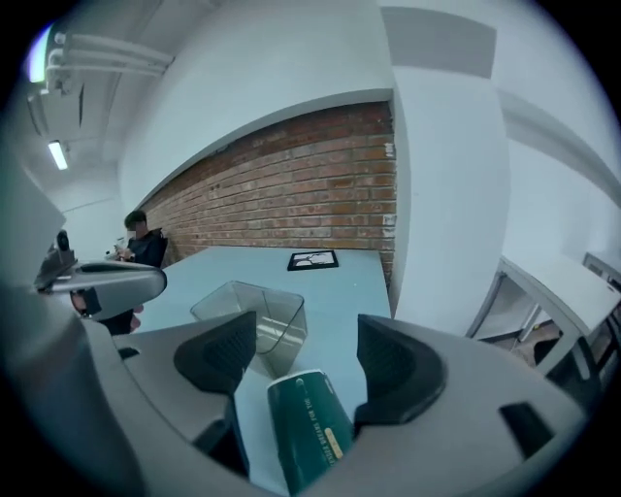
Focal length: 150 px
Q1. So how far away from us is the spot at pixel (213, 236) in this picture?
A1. Approx. 106.9 centimetres

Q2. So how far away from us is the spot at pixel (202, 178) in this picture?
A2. Approx. 92.6 centimetres

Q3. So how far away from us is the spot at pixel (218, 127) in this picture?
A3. Approx. 59.7 centimetres

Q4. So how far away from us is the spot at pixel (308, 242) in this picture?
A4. Approx. 79.7 centimetres

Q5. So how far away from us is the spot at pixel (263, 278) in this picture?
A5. Approx. 55.0 centimetres

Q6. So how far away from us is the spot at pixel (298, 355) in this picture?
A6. Approx. 24.7 centimetres

